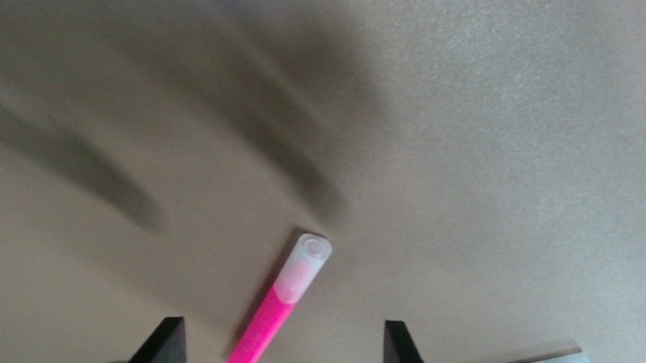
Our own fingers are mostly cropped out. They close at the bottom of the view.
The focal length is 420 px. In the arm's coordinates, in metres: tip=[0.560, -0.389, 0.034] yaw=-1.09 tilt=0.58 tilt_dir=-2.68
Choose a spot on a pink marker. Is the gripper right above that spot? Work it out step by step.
Pink marker: pixel (312, 250)
Spot straight below the gripper: (287, 284)
Gap right in the image ≈ 0.012 m
Gap up in the image ≈ 0.020 m
Image right, in the arm's axes = (cos(yaw), sin(yaw)) = (cos(-1.09), sin(-1.09)) = (0.462, -0.887)
Image up, in the arm's axes = (-sin(yaw), cos(yaw)) = (0.887, 0.462)
Move = gap right × image right + gap up × image up = 0.012 × (0.462, -0.887) + 0.020 × (0.887, 0.462) = (0.023, -0.001) m
New position = tip + move = (0.560, -0.389) + (0.023, -0.001) = (0.583, -0.390) m
Length of the move = √(0.023² + (-0.001)²) = 0.023 m
Lined up (within 0.02 m)? 0.023 ≥ 0.02, so no
